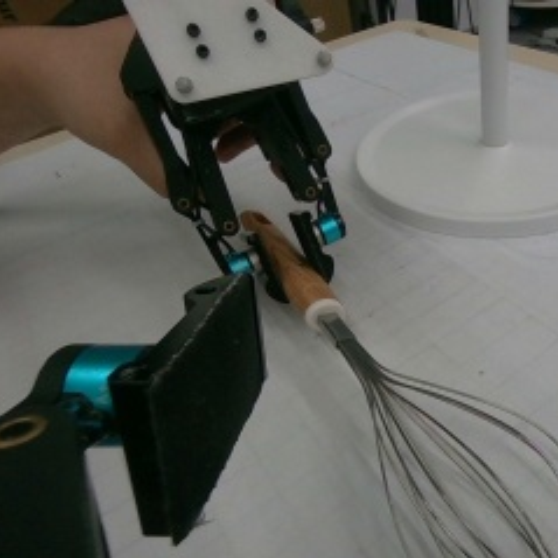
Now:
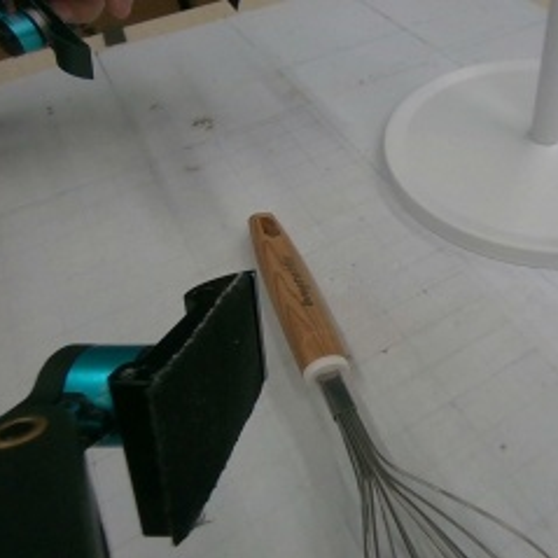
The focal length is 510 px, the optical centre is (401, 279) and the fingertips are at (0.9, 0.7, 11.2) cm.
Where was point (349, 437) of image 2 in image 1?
[351, 357]
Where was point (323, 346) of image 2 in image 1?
[322, 291]
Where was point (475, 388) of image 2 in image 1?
[452, 332]
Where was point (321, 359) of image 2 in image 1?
[321, 300]
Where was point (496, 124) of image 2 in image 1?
[451, 138]
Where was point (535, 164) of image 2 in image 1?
[489, 162]
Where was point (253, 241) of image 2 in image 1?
[246, 236]
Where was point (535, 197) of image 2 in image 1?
[491, 184]
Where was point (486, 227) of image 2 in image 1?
[450, 211]
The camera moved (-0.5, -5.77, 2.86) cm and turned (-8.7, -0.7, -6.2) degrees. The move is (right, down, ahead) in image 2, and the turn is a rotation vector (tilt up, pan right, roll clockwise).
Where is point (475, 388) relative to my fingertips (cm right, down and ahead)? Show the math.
Match in image 1: (452, 332)
Lens distortion: small
Corrected for the turn = (452, 332) rotated by (8.7, 0.7, 6.2) degrees = (456, 260)
Disparity in y = 260 − 388 = -128 px
Pixels from centre = 260 − 279 = -19 px
Depth = (focal length × move down − pixels from centre × move ahead) ÷ disparity = (510 × (-5.77) − (-19) × 2.86) ÷ (-128) = (-2942.7 − (-54.34)) ÷ (-128) = -2888.36 ÷ (-128) = 22.6 cm
Right of the camera = (x − centre x) × depth ÷ focal length = (475 − 401) × 22.6 ÷ 510 = 3.3 cm
Down from the camera = (y − centre y) × depth ÷ focal length = (388 − 279) × 22.6 ÷ 510 = 4.8 cm
Offset = (right, down, depth) − fingertips = (3.3, 4.8, 22.6) − (0.9, 0.7, 11.2) = (2.4, 4.1, 11.4) cm
If I closed now, would that point be between the fingertips? no
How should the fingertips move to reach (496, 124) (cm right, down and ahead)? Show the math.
Match in image 1: (451, 138)
Lens distortion: small
Corrected for the turn = (451, 138) rotated by (8.7, 0.7, 6.2) degrees = (480, 57)
Disparity in y = 57 − 124 = -67 px
Pixels from centre = 57 − 279 = -222 px
Depth = (focal length × move down − pixels from centre × move ahead) ÷ disparity = (510 × (-5.77) − (-222) × 2.86) ÷ (-67) = (-2942.7 − (-634.92)) ÷ (-67) = -2307.78 ÷ (-67) = 34.4 cm
Right of the camera = (x − centre x) × depth ÷ focal length = (496 − 401) × 34.4 ÷ 510 = 6.4 cm
Down from the camera = (y − centre y) × depth ÷ focal length = (124 − 279) × 34.4 ÷ 510 = -10.5 cm
Offset = (right, down, depth) − fingertips = (6.4, -10.5, 34.4) − (0.9, 0.7, 11.2) = (5.5, -11.2, 23.2) cm
If I closed now, would that point be between the fingertips? no
